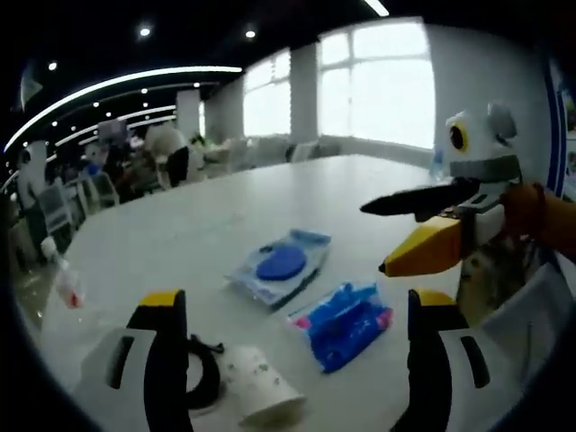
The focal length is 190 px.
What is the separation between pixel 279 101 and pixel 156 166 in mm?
2516

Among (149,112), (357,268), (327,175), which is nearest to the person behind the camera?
(357,268)

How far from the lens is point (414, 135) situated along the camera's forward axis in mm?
1800

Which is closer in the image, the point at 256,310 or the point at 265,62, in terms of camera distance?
the point at 256,310

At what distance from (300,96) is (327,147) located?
1.061m

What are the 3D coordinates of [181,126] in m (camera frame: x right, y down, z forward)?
(-3.259, -2.405, 4.336)

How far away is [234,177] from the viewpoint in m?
1.036

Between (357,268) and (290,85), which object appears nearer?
(357,268)

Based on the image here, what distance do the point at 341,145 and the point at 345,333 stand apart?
267.5cm

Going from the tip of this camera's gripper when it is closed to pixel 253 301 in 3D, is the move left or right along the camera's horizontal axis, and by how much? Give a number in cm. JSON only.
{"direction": "left", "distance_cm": 6.6}

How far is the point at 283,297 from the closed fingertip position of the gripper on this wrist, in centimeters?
17.0

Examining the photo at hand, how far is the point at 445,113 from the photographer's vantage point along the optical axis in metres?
1.402

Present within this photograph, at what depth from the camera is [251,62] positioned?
3.443 m

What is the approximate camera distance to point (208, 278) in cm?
31.7

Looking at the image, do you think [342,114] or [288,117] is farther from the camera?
[288,117]

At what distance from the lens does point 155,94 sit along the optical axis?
11.577 feet

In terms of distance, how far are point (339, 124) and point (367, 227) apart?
2452mm

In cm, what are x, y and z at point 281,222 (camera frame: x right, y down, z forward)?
(-4.1, 3.1, 52.5)

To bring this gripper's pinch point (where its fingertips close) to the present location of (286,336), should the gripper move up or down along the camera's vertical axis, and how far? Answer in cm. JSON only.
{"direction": "down", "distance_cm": 11.9}

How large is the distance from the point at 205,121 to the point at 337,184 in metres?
6.950

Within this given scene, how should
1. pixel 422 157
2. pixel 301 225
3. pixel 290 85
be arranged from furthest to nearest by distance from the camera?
1. pixel 290 85
2. pixel 422 157
3. pixel 301 225

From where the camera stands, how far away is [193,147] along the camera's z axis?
9.222 ft

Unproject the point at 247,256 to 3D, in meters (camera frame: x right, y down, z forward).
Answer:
(-0.103, 0.094, 0.385)

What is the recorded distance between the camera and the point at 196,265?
0.348m

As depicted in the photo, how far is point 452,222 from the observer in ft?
0.257

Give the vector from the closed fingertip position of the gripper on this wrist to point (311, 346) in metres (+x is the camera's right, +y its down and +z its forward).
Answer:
(0.021, 0.105, 0.056)

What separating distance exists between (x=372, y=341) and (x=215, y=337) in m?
0.214
